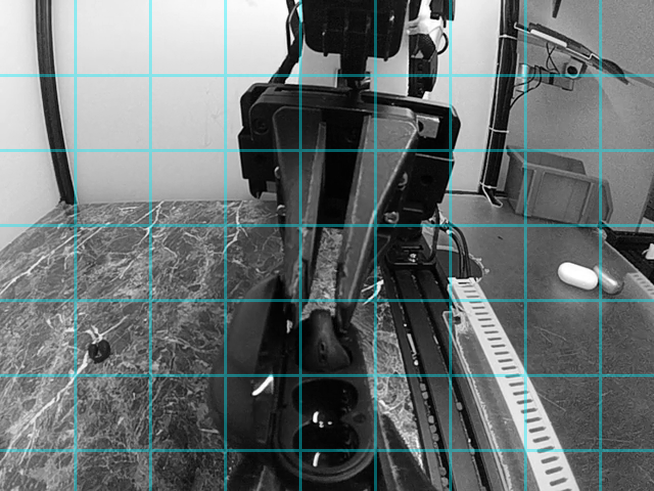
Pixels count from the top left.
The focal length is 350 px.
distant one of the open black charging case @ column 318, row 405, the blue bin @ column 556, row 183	the blue bin
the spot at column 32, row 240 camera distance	523 millimetres
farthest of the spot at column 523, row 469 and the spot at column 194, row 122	the spot at column 194, row 122
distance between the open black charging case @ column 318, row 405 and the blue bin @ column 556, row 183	701 millimetres
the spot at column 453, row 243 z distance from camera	526 millimetres
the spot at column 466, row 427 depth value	260 millimetres
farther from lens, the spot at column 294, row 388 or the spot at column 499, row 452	the spot at column 499, row 452
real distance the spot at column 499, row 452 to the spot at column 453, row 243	353 millimetres
